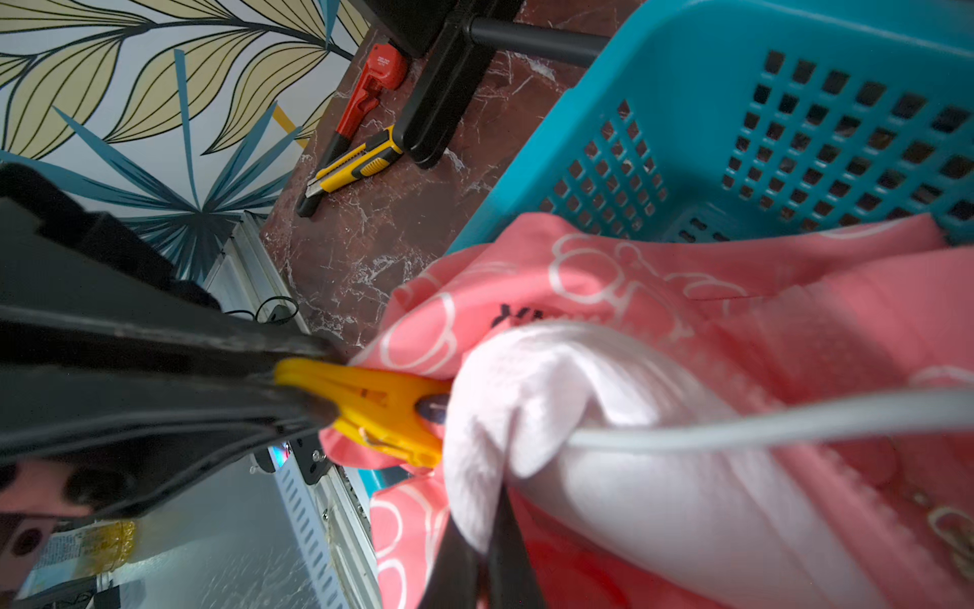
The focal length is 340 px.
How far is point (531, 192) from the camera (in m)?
0.161
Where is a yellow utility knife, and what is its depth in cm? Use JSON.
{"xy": [363, 161], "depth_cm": 37.6}
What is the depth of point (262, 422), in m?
0.080
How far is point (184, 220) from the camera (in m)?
0.505
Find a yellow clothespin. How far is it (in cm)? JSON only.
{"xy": [377, 398], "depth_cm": 9.0}
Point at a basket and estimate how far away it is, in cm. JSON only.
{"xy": [745, 119], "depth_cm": 15.8}
